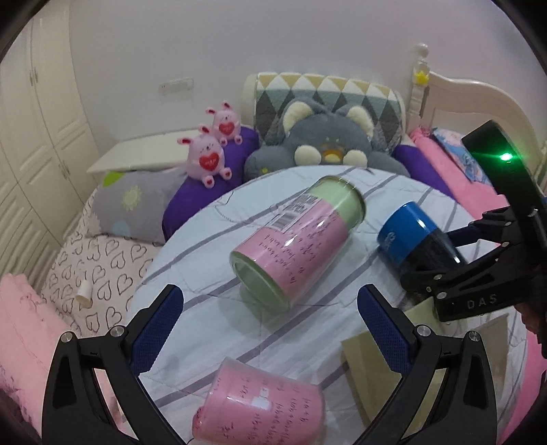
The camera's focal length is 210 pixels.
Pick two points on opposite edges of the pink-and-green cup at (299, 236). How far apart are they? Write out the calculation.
Physical size ~ 6.0 cm
Opposite edges: (279, 212), (326, 268)
Apparent size = sqrt((326 - 279)**2 + (268 - 212)**2) = 73 px
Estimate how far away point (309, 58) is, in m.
0.751
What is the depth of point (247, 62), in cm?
80.7
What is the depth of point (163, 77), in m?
0.872
